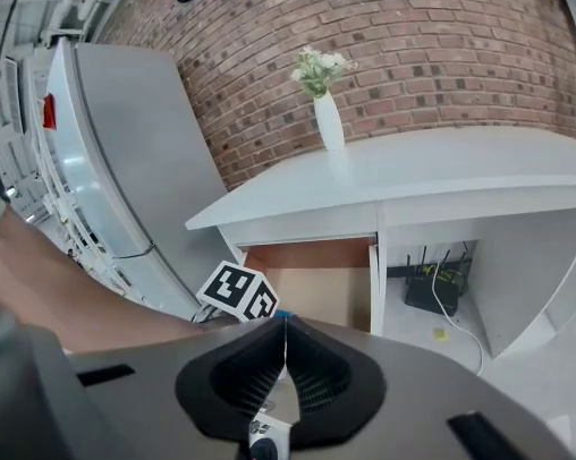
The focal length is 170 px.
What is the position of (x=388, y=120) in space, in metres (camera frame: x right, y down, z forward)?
(0.393, -0.434, 0.563)

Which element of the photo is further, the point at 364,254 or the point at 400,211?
the point at 364,254

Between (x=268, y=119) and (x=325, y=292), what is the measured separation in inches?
29.20

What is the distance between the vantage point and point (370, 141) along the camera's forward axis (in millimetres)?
546

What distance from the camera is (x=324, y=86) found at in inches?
16.99

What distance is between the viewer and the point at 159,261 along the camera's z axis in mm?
505

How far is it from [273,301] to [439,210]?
0.272 metres

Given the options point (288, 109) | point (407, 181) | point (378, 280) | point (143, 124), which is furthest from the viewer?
point (288, 109)

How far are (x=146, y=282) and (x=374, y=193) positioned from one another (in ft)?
2.807

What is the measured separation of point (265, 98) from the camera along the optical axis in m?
0.651

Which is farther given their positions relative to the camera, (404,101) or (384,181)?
(404,101)

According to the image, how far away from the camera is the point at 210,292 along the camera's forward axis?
19.6 cm

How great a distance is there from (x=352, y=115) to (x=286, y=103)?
0.276 m

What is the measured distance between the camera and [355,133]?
2.079ft

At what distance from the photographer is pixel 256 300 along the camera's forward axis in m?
0.201

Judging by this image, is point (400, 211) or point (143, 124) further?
point (143, 124)

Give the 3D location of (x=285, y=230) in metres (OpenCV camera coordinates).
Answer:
(-0.005, 0.001, 0.309)

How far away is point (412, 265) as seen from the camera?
0.880m

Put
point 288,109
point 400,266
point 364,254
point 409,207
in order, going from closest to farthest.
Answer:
point 409,207 < point 364,254 < point 288,109 < point 400,266

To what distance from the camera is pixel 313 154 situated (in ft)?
2.026

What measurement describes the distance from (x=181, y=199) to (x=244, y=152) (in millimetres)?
392

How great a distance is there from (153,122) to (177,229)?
1.436 ft

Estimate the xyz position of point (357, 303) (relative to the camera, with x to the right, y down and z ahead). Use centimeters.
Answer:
(15.0, 15.6, 33.7)
